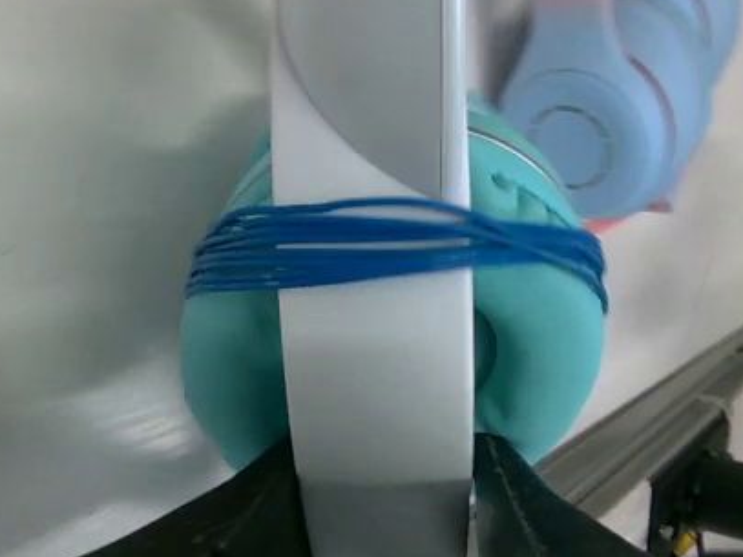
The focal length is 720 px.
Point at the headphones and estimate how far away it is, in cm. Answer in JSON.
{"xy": [638, 11], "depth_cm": 25.0}
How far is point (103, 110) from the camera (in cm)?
16.2
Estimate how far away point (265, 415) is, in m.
0.128
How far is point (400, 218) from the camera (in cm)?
10.6
